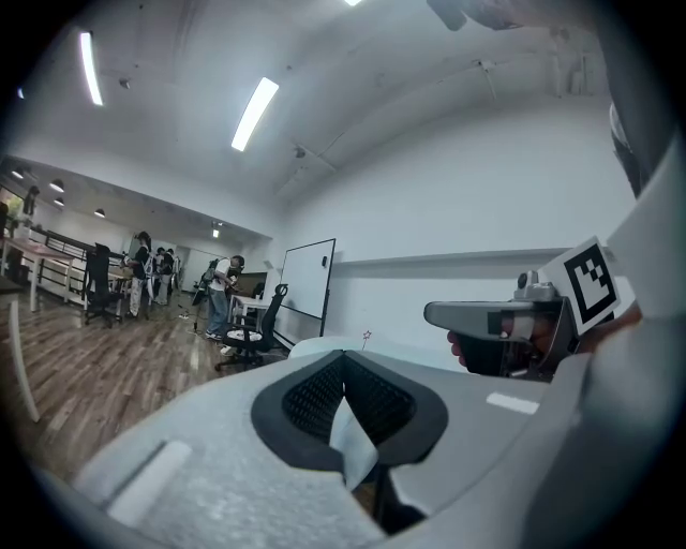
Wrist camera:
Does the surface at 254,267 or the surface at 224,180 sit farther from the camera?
the surface at 254,267

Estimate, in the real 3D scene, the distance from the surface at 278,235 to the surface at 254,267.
around 5.7 ft

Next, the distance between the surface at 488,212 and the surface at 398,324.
around 3.9 ft

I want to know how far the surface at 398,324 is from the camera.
around 4.6 ft

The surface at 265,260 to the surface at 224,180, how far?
around 6.5 ft

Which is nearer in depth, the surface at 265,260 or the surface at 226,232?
the surface at 265,260

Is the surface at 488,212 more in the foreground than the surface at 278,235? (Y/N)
Y

